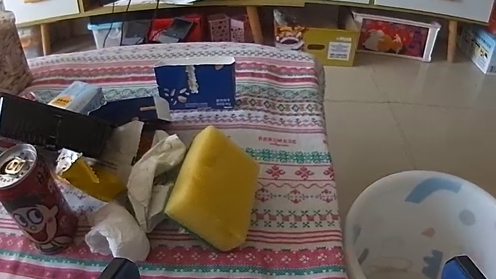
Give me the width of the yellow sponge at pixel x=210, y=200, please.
6.3 cm
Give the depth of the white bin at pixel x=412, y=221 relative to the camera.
41.2 cm
